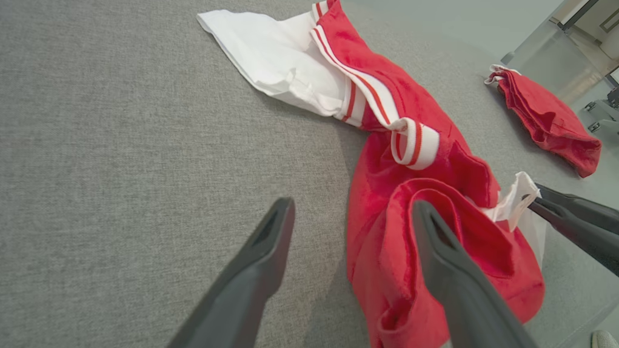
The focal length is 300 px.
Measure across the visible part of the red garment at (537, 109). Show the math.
Physical size ≈ 18.8 cm
Endpoints: (500, 70), (594, 170)
Size in pixels = √((594 - 500)² + (170 - 70)²) = 137 px
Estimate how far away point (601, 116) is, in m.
1.979
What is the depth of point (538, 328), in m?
0.251
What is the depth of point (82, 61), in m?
0.162
